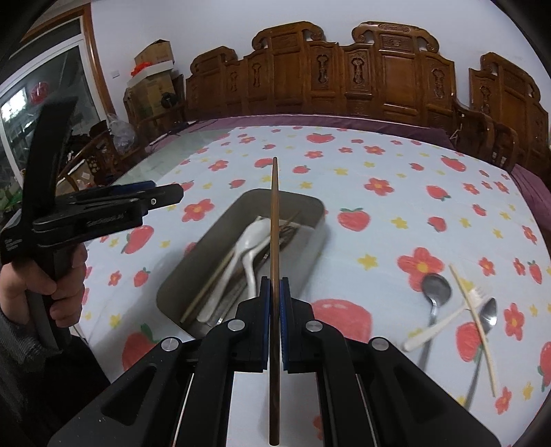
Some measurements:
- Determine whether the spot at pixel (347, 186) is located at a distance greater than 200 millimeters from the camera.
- Yep.
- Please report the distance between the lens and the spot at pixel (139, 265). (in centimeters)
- About 30.3 centimeters.
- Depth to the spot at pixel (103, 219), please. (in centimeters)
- About 10.5 centimeters from the camera.
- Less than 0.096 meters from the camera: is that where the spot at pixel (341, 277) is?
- Nope.
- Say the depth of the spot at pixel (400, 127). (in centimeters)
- It's roughly 85.2 centimeters from the lens.
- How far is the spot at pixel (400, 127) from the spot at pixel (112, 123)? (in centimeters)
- That's roughly 211.9 centimeters.
